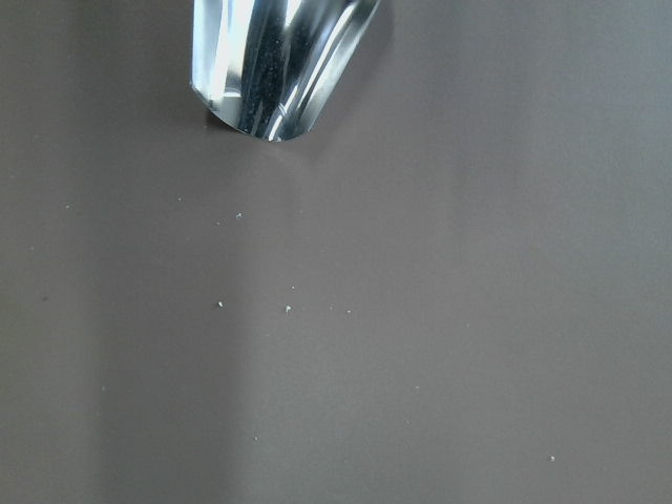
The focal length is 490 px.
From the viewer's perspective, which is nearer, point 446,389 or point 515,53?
point 515,53

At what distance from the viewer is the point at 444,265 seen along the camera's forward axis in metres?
0.288

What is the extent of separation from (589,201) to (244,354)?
22.4 centimetres

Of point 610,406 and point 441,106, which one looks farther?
point 610,406

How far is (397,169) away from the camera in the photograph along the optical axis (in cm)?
28.1

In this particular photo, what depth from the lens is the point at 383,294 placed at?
29.0 cm

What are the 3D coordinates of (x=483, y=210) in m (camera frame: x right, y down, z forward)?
(0.085, -0.023, 0.284)

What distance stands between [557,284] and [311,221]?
0.494 feet

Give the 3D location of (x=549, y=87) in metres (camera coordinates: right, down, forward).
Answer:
(0.120, -0.092, 0.275)

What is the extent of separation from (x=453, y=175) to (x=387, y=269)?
6.6cm

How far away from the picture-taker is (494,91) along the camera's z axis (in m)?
0.276

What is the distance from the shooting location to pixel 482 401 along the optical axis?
0.977 feet

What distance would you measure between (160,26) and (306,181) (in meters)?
0.119

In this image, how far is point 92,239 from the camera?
0.288 m

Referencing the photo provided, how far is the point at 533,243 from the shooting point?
28.6 centimetres

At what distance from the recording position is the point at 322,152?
28.1 cm

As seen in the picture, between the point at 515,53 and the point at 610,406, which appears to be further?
the point at 610,406

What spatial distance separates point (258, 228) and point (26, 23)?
0.174 metres

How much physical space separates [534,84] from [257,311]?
0.207 metres

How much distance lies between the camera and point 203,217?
28.6cm

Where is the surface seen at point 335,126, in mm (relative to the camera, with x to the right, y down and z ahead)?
(-1, -71, 279)
